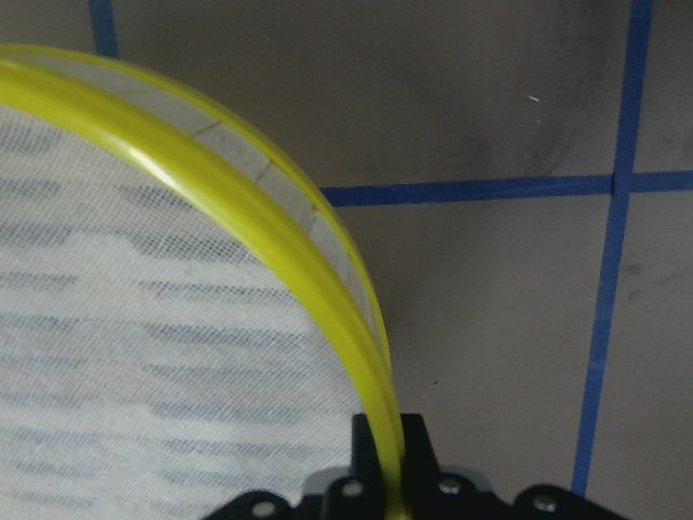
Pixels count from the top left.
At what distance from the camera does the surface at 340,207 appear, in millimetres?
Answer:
I'd say 249 millimetres.
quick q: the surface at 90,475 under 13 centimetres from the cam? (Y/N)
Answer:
N
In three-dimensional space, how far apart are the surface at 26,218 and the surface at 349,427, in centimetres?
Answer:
I get 11.3 centimetres.
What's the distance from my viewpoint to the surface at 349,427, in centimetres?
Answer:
I'd say 15.9 centimetres.
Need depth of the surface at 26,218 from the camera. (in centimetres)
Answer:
14.1 centimetres, roughly.
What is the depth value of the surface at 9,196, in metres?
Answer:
Approximately 0.138 metres.
